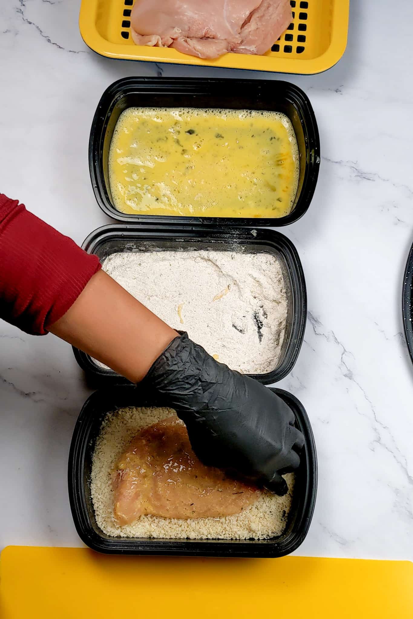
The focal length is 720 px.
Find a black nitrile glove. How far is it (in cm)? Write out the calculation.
Pixel: (228, 415)
Edge pixels: (161, 355), (291, 470)
Size in the image = sqrt((291 - 161)**2 + (470 - 355)**2) = 174 px
Real size ~ 14.5 cm
Depth = focal length * real size / size in the image = 720 * 14.5 / 174 = 60.0 cm
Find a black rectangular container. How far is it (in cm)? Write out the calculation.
Pixel: (179, 545)
Edge pixels: (68, 467), (311, 516)
Size in the image = sqrt((311 - 68)**2 + (516 - 467)**2) = 248 px
Real size ~ 22.3 cm
Depth = focal length * real size / size in the image = 720 * 22.3 / 248 = 64.7 cm
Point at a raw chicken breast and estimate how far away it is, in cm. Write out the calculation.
Pixel: (172, 479)
Edge pixels: (117, 464), (256, 500)
Size in the image = sqrt((256 - 117)**2 + (500 - 464)**2) = 144 px
Real size ~ 13.2 cm
Depth = focal length * real size / size in the image = 720 * 13.2 / 144 = 66.0 cm
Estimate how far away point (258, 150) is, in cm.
78.0
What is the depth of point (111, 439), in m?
0.69
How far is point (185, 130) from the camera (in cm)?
78.0
